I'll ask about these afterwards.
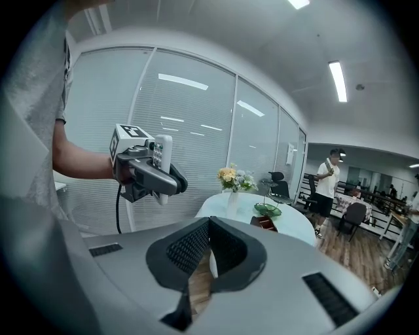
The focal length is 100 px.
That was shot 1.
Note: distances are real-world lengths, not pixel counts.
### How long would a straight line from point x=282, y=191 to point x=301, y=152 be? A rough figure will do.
7 feet

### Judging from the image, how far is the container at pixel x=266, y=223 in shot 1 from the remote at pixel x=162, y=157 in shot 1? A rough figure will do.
2 feet

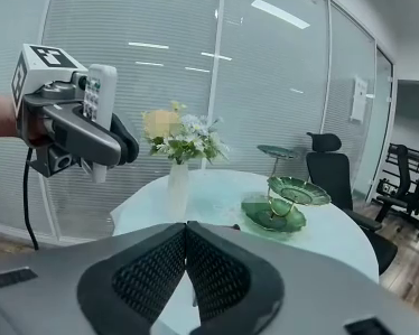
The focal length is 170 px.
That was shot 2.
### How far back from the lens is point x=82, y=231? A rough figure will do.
4 feet

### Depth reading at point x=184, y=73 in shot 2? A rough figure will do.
3 feet

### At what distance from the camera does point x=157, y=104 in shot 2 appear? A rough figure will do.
3 feet

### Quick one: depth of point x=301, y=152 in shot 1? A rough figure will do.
8 feet

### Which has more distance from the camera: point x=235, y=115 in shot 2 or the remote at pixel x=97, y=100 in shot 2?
Point x=235, y=115 in shot 2

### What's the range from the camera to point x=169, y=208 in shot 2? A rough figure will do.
2 feet

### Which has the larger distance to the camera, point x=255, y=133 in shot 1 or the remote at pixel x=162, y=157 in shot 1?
Point x=255, y=133 in shot 1

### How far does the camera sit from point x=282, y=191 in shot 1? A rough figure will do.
5 feet

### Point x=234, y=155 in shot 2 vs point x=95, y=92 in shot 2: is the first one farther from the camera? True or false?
True

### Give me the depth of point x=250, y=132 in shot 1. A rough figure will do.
4 feet

